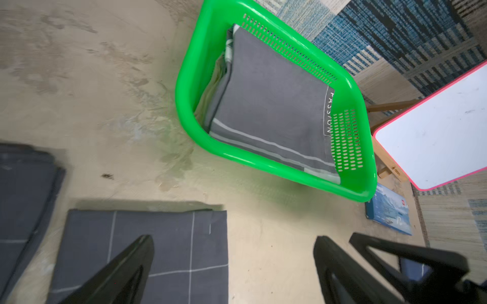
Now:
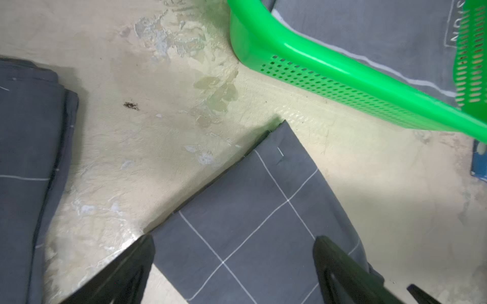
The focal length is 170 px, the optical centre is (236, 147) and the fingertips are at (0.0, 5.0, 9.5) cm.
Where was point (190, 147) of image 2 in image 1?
[152, 207]
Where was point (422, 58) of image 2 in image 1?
[311, 143]
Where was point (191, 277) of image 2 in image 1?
out of view
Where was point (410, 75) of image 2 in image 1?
[305, 153]
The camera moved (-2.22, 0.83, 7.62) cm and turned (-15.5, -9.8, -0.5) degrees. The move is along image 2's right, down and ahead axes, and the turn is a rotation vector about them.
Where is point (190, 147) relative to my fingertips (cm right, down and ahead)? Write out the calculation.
Same point in image 1: (152, 207)
Lens distortion: small
Without the rotation = (152, 207) rotated by (15.5, 9.8, 0.5) degrees = (189, 156)
Shift in y = 156 - 147 = 9 px, too small to triangulate
Depth ≈ 17.4 cm
Right of the camera = (x - centre x) × depth / focal length = (190 - 236) × 17.4 / 170 = -4.7 cm
Down from the camera = (y - centre y) × depth / focal length = (147 - 147) × 17.4 / 170 = 0.0 cm
Offset = (right, down, depth) - fingertips = (-4.7, 0.0, 17.4) - (0.0, 5.0, 9.5) = (-4.7, -5.0, 7.9) cm
Is that point where the fingertips would close? no
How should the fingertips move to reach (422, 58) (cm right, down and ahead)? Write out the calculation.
Same point in image 1: (311, 143)
Lens distortion: small
Without the rotation = (311, 143) rotated by (15.5, 9.8, 0.5) degrees = (354, 93)
Shift in x = 354 - 422 = -68 px
Pixels from centre = 354 - 236 = 118 px
Depth = (focal length × move right - pixels from centre × move ahead) / shift = (170 × (-2.22) - 118 × 7.62) / (-68) = (-377.4 - 899.16) / (-68) = -1276.56 / (-68) = 18.8 cm
Right of the camera ≈ 20.6 cm
Down from the camera ≈ -9.2 cm
Offset = (right, down, depth) - fingertips = (20.6, -9.2, 18.8) - (0.0, 5.0, 9.5) = (20.6, -14.2, 9.3) cm
Is that point where the fingertips would close? no
